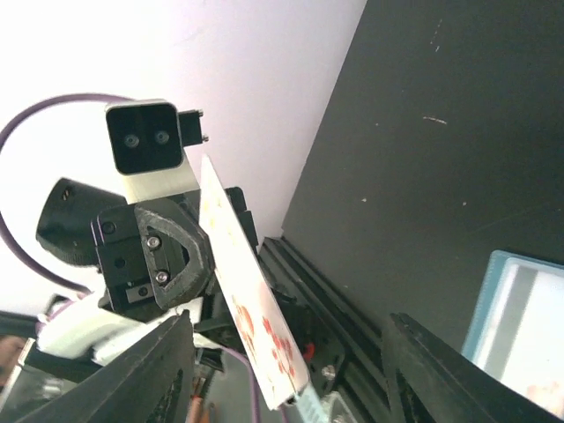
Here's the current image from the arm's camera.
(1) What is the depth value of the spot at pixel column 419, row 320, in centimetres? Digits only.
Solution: 31.4
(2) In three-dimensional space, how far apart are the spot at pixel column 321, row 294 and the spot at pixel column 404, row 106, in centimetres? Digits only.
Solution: 27.2
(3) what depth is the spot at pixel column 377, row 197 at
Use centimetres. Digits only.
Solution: 43.1
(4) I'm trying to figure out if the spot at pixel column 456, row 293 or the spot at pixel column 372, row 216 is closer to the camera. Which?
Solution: spot at pixel column 456, row 293
